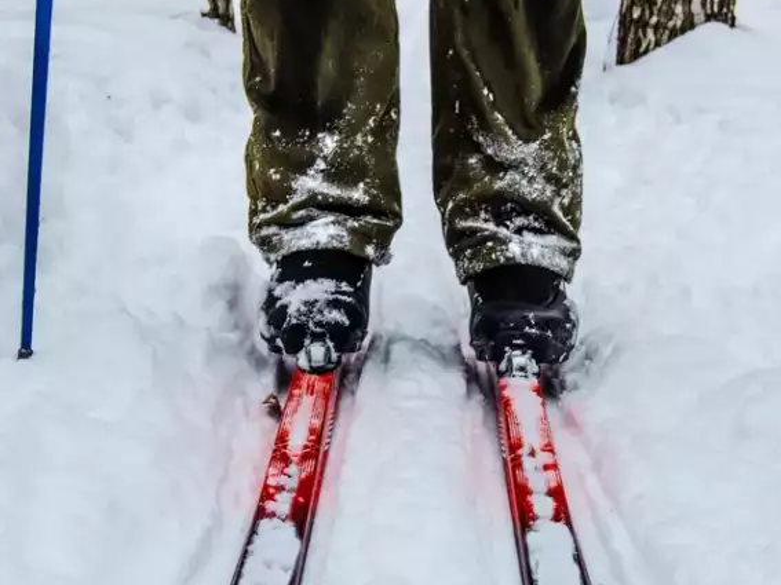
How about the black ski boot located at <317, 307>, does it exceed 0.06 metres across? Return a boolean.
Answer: true
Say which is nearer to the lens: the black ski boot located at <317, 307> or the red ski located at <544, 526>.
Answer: The red ski is nearer.
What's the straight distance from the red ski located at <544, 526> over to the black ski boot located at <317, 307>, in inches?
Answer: It's about 14.5 inches.
